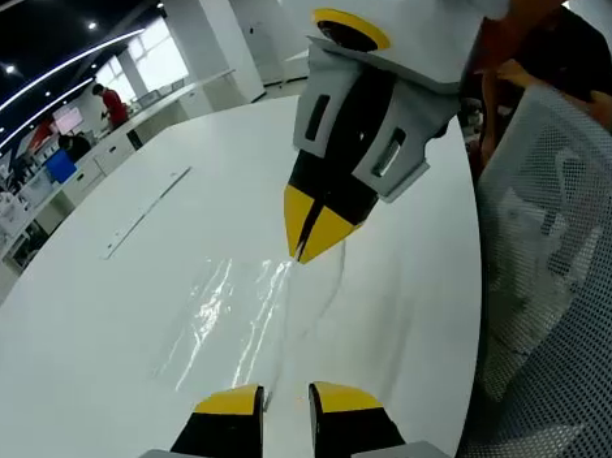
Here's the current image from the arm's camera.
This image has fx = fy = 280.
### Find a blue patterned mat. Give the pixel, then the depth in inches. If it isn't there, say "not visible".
not visible

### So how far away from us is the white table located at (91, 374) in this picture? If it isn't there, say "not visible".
Roughly 9.6in.

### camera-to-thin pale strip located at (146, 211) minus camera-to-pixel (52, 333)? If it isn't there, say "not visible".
Around 7.8in, I think.

